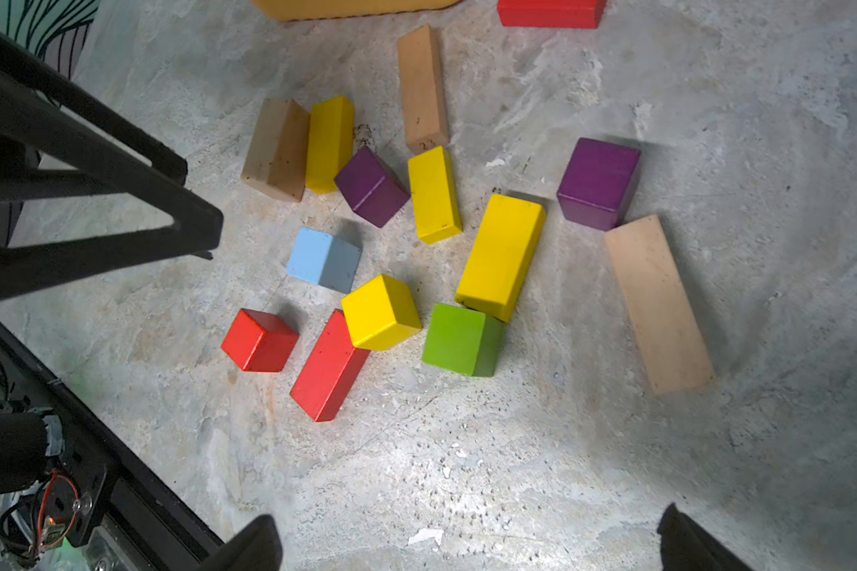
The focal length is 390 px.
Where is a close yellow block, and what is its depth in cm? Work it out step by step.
Position in the image: (510, 229)
Edges: (473, 246), (529, 266)
Size in the image = sqrt((529 - 473)^2 + (266 - 246)^2) = 59 px
True size: about 3.2 cm
Depth = focal length * true size / size in the image = 390 * 3.2 / 59 = 21.2 cm
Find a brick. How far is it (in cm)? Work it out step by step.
Position in the image: (335, 362)
Edges: (310, 356), (355, 380)
Size in the image = sqrt((355 - 310)^2 + (380 - 356)^2) = 51 px
True size: about 3.2 cm
Depth = focal length * true size / size in the image = 390 * 3.2 / 51 = 24.5 cm
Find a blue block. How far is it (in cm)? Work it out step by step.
Position in the image: (323, 262)
Edges: (317, 284), (332, 236)
Size in the image = sqrt((332 - 317)^2 + (284 - 236)^2) = 50 px
True size: about 2.9 cm
Depth = focal length * true size / size in the image = 390 * 2.9 / 50 = 22.6 cm
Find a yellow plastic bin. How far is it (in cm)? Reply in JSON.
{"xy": [365, 0], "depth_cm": 27.2}
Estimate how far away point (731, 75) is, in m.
0.193
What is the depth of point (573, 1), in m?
0.215
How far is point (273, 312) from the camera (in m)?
0.278
